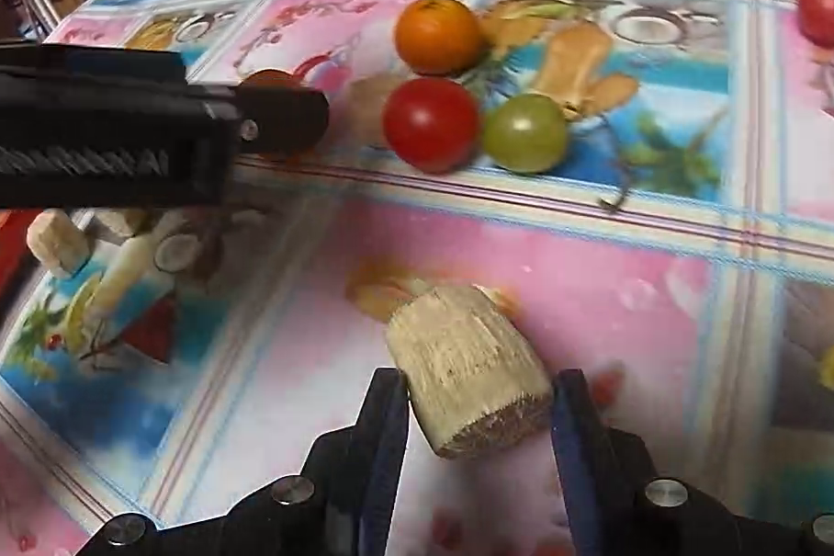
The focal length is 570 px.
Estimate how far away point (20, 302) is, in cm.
20.5
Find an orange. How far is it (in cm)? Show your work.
Position in the image: (438, 37)
Endpoints: (398, 53), (477, 19)
Apparent size = sqrt((477 - 398)**2 + (53 - 19)**2) = 86 px
Actual size ~ 3.4 cm
Depth = focal length * actual size / apparent size = 570 * 3.4 / 86 = 22.5 cm
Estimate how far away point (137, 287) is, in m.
0.191
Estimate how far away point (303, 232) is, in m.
0.187
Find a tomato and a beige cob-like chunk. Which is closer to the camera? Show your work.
Tomato: at (433, 123), depth ~ 17.4 cm
Beige cob-like chunk: at (478, 385), depth ~ 10.6 cm
Comparison: 10.6 < 17.4
Answer: beige cob-like chunk
